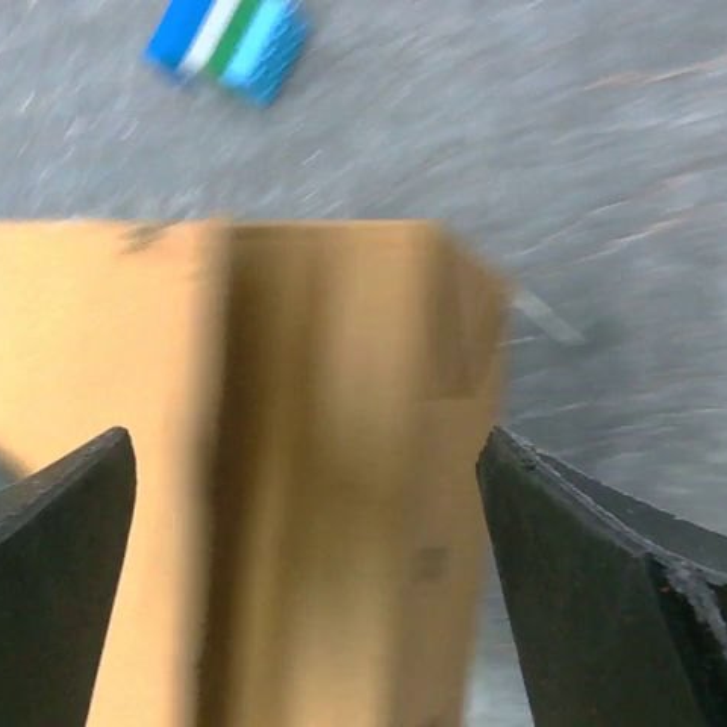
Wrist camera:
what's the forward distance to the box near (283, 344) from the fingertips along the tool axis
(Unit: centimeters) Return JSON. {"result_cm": 3.3}
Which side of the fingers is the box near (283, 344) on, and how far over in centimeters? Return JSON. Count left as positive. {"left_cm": 0.7}
